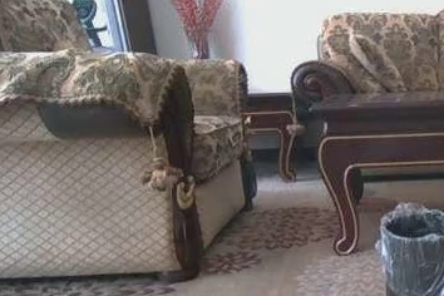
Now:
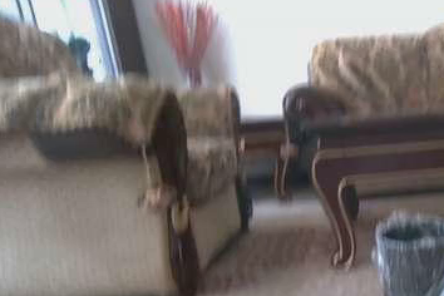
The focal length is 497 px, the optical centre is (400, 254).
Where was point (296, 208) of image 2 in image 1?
[300, 186]
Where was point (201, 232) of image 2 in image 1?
[205, 210]
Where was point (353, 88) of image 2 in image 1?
[362, 66]
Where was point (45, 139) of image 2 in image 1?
[52, 111]
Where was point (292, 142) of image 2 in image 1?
[299, 120]
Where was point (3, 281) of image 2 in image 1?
[7, 252]
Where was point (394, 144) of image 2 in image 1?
[402, 132]
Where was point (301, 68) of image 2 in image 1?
[310, 43]
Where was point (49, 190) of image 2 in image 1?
[55, 163]
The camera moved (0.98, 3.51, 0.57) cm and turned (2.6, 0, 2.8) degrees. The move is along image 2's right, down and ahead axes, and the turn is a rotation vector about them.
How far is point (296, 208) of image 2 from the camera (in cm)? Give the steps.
Same point in image 1: (300, 186)
Lens distortion: small
Without the rotation = (300, 186) rotated by (-2.6, 0, -2.8) degrees = (298, 214)
Disparity in y = 214 - 208 = 6 px, too small to triangulate
Depth: about 278.5 cm
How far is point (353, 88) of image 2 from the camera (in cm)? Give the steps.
Same point in image 1: (362, 66)
Lens distortion: small
Without the rotation = (362, 66) rotated by (-2.6, 0, -2.8) degrees = (354, 93)
Disparity in y = 93 - 88 = 5 px, too small to triangulate
Depth: about 279.6 cm
